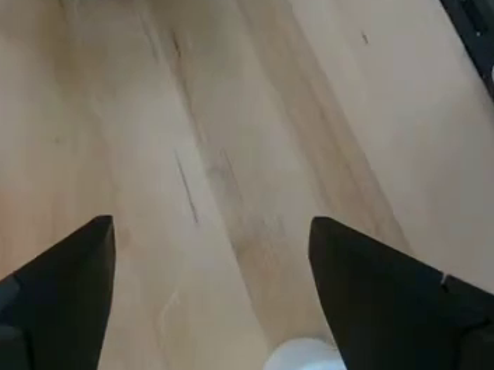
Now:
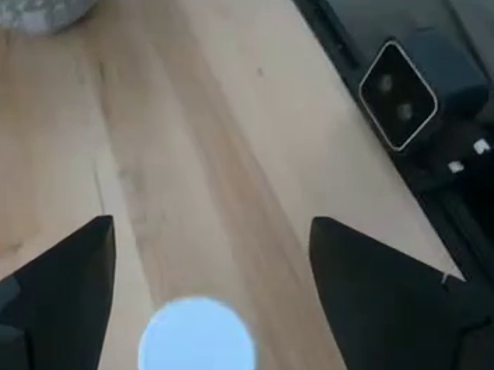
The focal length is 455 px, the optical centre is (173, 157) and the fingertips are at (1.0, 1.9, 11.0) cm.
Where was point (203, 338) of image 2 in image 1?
out of view
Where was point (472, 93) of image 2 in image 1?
out of view
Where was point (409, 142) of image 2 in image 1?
out of view
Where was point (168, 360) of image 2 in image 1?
out of view
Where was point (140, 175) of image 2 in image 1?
[231, 173]
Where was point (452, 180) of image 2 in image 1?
out of view
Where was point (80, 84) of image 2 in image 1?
[153, 58]
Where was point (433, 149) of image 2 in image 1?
out of view
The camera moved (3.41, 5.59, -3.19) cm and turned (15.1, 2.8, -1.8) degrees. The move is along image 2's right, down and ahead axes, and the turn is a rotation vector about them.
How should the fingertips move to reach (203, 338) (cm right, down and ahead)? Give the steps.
Match in image 1: out of view, so can't triangulate
Estimated depth ≈ 13.9 cm
Right of the camera = (x − centre x) × depth ÷ focal length = (203 − 173) × 13.9 ÷ 455 = 0.9 cm
Down from the camera = (y − centre y) × depth ÷ focal length = (338 − 157) × 13.9 ÷ 455 = 5.5 cm
Offset = (right, down, depth) − fingertips = (0.9, 5.5, 13.9) − (1.0, 1.9, 11.0) = (-0.1, 3.6, 2.9) cm
Would closing now pinch that exact spot? no
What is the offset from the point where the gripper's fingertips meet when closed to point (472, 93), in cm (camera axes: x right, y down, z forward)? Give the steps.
Match in image 1: out of view, so can't triangulate
Estimated depth ≈ 19.7 cm
Right of the camera ≈ 13.1 cm
Down from the camera ≈ -2.8 cm
Offset = (right, down, depth) − fingertips = (13.1, -2.8, 19.7) − (1.0, 1.9, 11.0) = (12.1, -4.7, 8.7) cm
Would closing now pinch that exact spot? no
